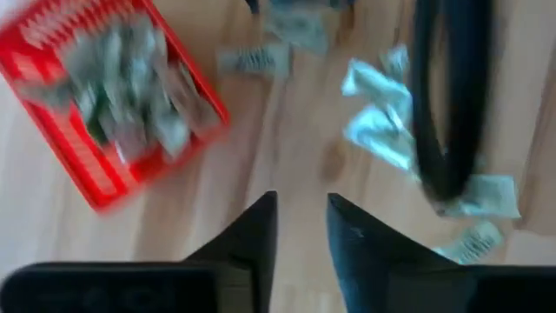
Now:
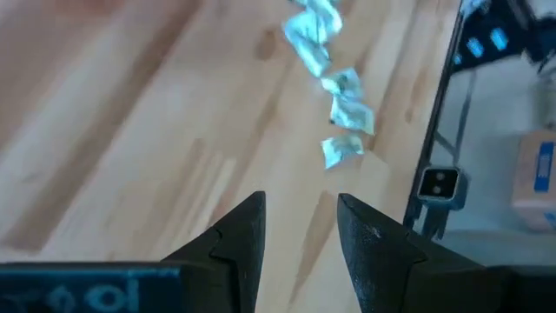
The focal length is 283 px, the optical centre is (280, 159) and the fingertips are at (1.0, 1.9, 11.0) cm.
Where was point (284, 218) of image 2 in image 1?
out of view
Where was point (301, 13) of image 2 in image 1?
[364, 110]
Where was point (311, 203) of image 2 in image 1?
out of view
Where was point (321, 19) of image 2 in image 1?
[391, 107]
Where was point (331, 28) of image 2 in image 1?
[407, 107]
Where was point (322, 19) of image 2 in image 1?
[392, 106]
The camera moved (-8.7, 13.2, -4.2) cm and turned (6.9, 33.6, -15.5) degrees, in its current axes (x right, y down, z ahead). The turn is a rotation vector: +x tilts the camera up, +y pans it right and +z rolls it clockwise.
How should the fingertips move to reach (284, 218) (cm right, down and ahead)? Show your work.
In image 1: out of view, so can't triangulate
Estimated depth ~ 26.1 cm
Right of the camera = (x - centre x) * depth / focal length = (284 - 280) * 26.1 / 283 = 0.4 cm
Down from the camera = (y - centre y) * depth / focal length = (218 - 159) * 26.1 / 283 = 5.4 cm
Offset = (right, down, depth) - fingertips = (0.4, 5.4, 26.1) - (1.0, 1.9, 11.0) = (-0.6, 3.5, 15.1) cm
Is that point where the fingertips would close? no
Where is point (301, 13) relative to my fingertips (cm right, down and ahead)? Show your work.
In image 1: (364, 110)
Lens distortion: small
With the camera's turn undone = (364, 110) rotated by (-6.9, -33.6, 15.5) degrees = (200, 146)
Disparity in y = 146 - 13 = 133 px
Pixels from centre = 146 - 159 = -13 px
Depth = (focal length * move down - pixels from centre * move ahead) / disparity = (283 * 13.2 - (-13) * (-4.2)) / 133 = (3735.6 - 54.6) / 133 = 3681 / 133 = 27.7 cm
Right of the camera ~ 2.2 cm
Down from the camera ~ -14.4 cm
Offset = (right, down, depth) - fingertips = (2.2, -14.4, 27.7) - (1.0, 1.9, 11.0) = (1.2, -16.3, 16.7) cm
Is that point where the fingertips would close? no
